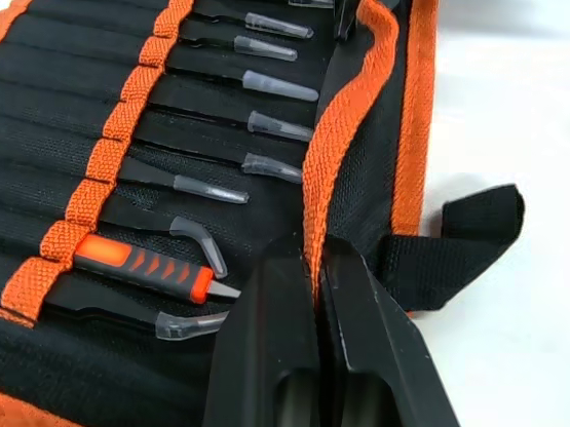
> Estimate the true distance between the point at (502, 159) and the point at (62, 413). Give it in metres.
It comes to 0.144 metres.
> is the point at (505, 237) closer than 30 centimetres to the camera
Yes.
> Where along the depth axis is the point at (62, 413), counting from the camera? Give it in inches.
Estimated at 3.6 inches.
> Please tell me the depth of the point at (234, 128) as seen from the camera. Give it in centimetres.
Looks like 13.2 centimetres.
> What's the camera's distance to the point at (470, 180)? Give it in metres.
The camera is 0.129 metres from the point at (470, 180).
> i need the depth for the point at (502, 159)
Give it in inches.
Estimated at 5.2 inches.
